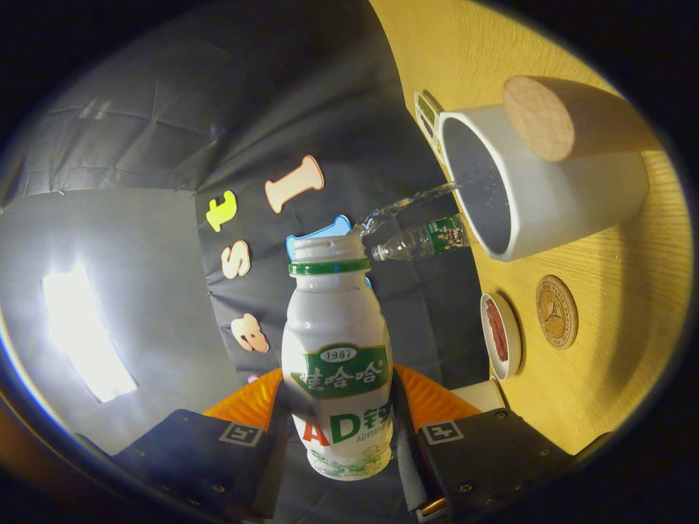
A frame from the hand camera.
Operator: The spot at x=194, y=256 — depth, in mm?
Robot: 1318
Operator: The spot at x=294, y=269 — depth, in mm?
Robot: 105
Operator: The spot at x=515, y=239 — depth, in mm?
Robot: 72
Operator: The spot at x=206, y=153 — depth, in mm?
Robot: 1042
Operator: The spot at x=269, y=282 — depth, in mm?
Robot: 997
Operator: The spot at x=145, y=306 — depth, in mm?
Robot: 1023
